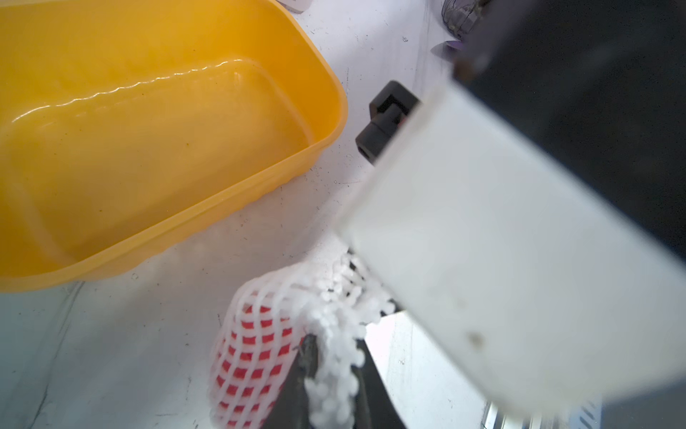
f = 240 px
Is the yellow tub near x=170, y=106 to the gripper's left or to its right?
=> Left
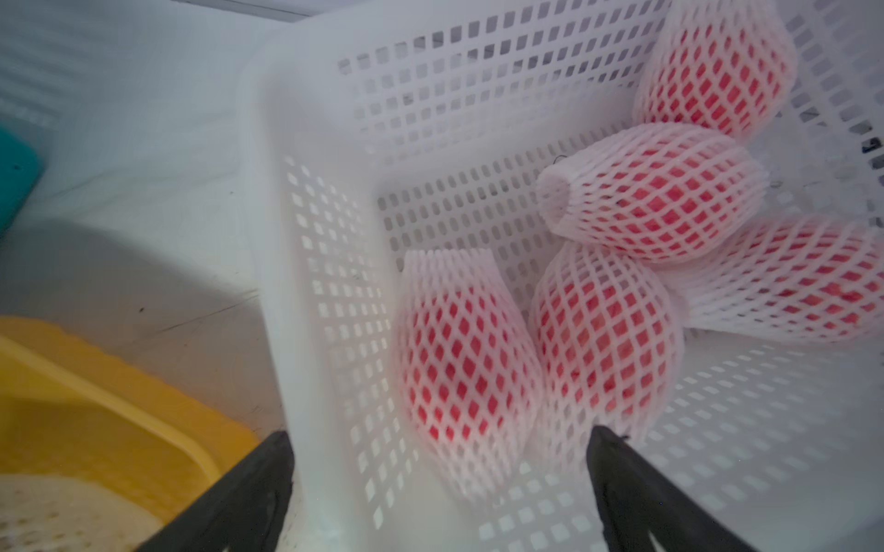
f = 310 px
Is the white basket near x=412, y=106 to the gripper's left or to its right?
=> Left
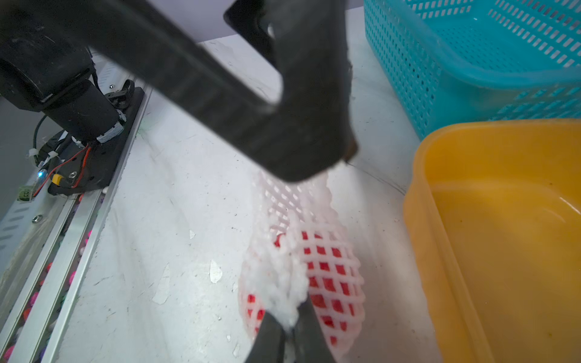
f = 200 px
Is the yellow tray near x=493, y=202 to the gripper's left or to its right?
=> Right
